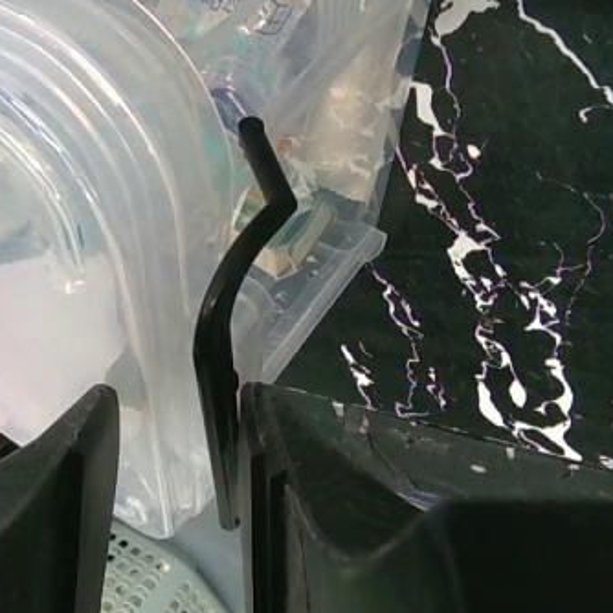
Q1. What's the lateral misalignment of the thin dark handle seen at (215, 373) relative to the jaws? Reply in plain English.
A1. It's 0.7cm right.

